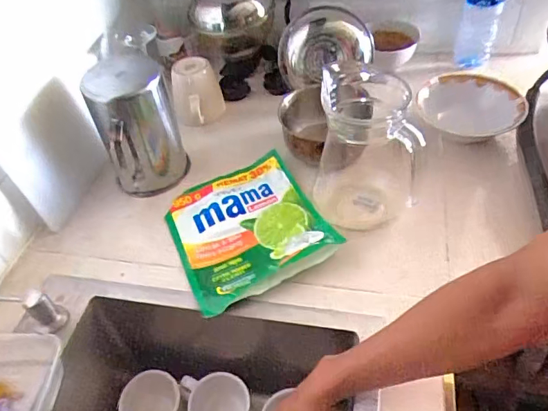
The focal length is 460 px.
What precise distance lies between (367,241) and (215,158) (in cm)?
35.2

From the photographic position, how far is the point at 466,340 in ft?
1.336

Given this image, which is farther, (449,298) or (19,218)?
(19,218)

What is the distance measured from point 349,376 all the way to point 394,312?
0.444ft

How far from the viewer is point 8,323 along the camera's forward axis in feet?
2.109

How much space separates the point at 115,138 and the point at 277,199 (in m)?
0.248

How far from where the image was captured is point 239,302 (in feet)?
1.901

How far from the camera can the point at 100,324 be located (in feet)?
2.149

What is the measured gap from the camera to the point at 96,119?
63.5 cm

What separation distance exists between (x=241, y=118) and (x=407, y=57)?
35.5 centimetres

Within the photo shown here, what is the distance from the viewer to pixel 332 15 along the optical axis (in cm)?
76.9

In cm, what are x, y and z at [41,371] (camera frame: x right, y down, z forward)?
(-26.9, 19.3, 53.8)

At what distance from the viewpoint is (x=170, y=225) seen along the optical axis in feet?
2.247

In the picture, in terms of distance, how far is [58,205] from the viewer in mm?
686

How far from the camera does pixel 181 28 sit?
859mm

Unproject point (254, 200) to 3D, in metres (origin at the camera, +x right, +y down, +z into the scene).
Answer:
(-0.031, -0.008, 0.720)

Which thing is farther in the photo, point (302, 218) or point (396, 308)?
point (302, 218)

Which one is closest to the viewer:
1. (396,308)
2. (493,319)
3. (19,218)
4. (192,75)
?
(493,319)

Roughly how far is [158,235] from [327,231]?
248mm

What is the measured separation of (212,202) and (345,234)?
0.687 feet

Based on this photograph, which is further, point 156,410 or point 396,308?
point 156,410

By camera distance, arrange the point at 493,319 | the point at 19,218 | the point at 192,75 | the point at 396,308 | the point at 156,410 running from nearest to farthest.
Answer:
the point at 493,319 → the point at 396,308 → the point at 19,218 → the point at 156,410 → the point at 192,75

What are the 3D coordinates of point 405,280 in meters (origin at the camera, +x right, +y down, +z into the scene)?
(0.168, 0.096, 0.594)
